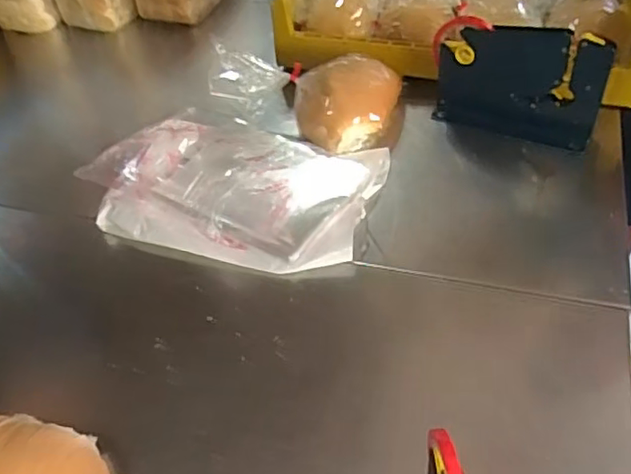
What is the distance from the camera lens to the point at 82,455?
517 mm

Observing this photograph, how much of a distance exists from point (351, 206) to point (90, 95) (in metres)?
0.674

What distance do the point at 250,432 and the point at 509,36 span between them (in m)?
0.571

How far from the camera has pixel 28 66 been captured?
113.6cm

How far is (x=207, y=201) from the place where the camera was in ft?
2.266

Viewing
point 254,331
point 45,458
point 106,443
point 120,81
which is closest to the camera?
point 45,458

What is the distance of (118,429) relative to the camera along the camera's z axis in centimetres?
58.2

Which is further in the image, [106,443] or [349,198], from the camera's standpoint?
[349,198]

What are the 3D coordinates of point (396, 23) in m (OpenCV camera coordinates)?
(0.124, -0.326, 0.914)

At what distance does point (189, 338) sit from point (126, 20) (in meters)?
0.705

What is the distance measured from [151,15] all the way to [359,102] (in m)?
0.514

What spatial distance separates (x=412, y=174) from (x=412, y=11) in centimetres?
27.9

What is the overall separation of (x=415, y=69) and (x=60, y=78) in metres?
0.694

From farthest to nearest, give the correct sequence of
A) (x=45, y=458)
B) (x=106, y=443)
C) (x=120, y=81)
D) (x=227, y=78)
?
1. (x=120, y=81)
2. (x=227, y=78)
3. (x=106, y=443)
4. (x=45, y=458)

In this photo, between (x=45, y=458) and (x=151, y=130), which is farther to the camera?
(x=151, y=130)

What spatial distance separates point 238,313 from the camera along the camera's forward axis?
665 millimetres

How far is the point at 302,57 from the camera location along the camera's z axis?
91.1 cm

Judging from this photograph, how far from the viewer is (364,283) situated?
659mm

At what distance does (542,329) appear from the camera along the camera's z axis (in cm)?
59.9

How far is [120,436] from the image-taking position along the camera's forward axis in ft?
1.897

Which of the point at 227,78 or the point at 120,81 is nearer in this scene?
the point at 227,78

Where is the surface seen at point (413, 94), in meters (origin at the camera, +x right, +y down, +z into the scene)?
(0.147, -0.213, 0.899)

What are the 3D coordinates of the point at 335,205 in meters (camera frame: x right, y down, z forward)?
(0.026, -0.040, 0.749)
